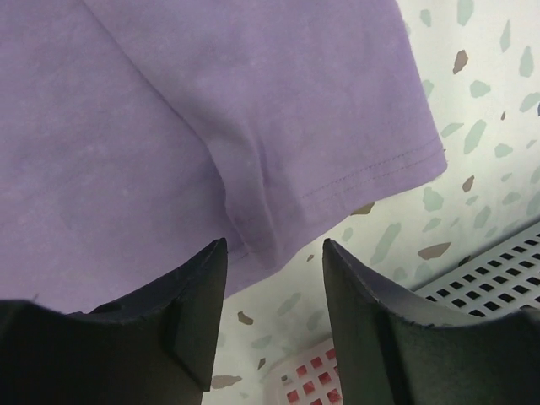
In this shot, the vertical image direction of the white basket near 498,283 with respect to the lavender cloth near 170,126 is down.
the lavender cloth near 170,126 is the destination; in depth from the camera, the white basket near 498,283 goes closer
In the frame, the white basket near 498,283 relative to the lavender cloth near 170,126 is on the right.
